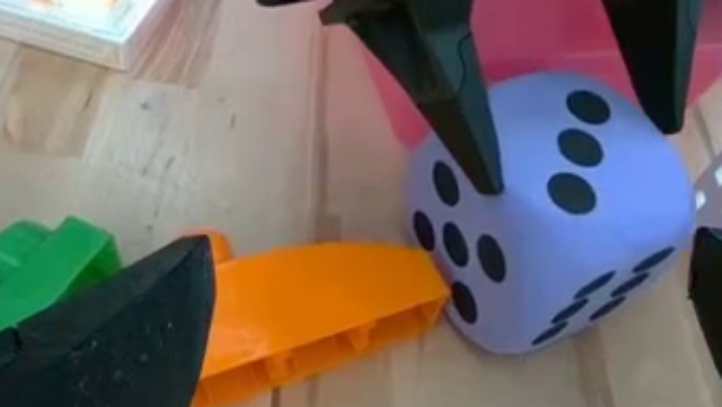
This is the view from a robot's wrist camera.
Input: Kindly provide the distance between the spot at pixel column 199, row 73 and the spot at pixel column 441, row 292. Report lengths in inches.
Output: 6.4
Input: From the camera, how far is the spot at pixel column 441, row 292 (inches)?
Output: 10.1
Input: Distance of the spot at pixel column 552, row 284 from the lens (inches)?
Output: 9.0
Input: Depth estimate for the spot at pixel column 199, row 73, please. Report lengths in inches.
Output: 13.2
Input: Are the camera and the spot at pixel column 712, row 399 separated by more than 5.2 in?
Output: Yes
